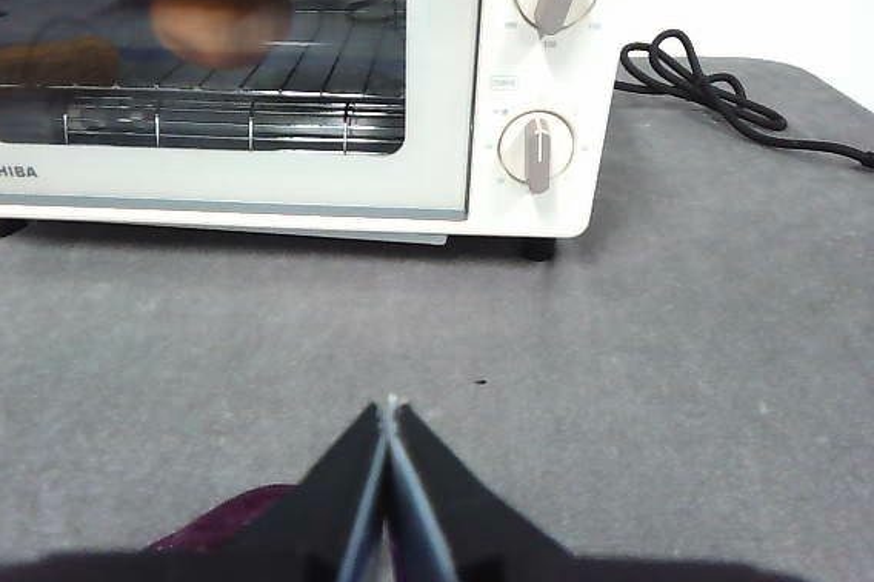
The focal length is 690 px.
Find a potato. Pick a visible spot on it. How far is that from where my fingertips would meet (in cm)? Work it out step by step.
Where the fingertips would meet: at (393, 417), depth ≈ 13.4 cm
Potato: at (220, 13), depth ≈ 32.7 cm
Ahead = object depth − fingertip depth = 32.7 − 13.4 = 19.3 cm
Right of the fingertips ≈ -8.1 cm
Down from the fingertips ≈ -15.3 cm
Straight-line distance = √(ahead² + right² + down²) = √(19.3² + (-8.1)² + (-15.3)²) = 25.9 cm
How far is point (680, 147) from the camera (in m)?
0.551
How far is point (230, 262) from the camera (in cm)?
39.9
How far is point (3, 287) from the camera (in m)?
0.374
